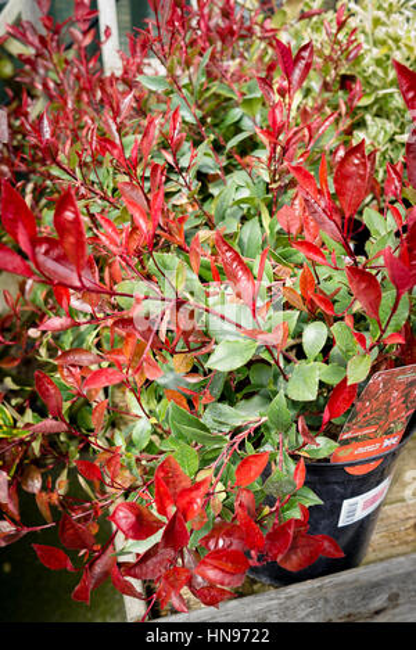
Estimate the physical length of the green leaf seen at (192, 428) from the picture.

4.7 cm

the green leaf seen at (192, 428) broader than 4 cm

no

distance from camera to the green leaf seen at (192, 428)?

41.4 cm

